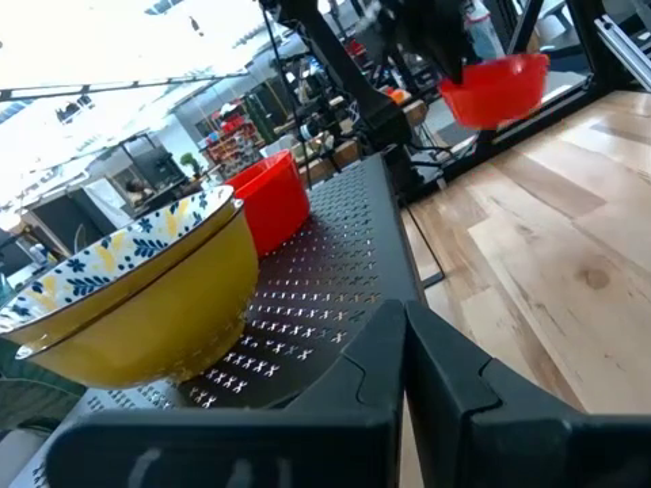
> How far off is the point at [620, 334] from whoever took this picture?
0.284 m
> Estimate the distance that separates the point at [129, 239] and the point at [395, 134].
0.513 m
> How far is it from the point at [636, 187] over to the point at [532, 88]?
0.146 m
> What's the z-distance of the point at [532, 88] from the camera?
0.437 m
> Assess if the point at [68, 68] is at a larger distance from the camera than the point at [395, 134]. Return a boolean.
true
